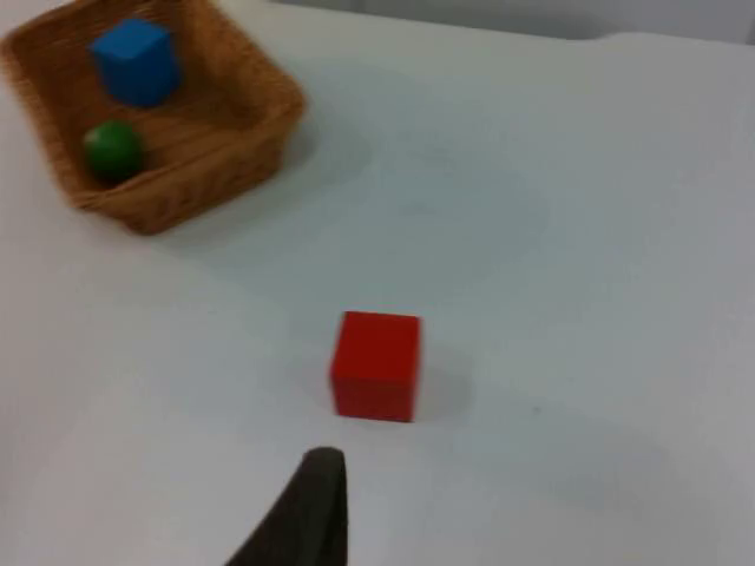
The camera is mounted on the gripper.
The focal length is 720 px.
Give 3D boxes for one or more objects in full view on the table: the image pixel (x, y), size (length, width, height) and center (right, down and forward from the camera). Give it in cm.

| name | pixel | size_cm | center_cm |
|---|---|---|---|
| red cube | [374, 369] | [4.9, 4.8, 5.1] | [0.2, 5.4, 44.0] |

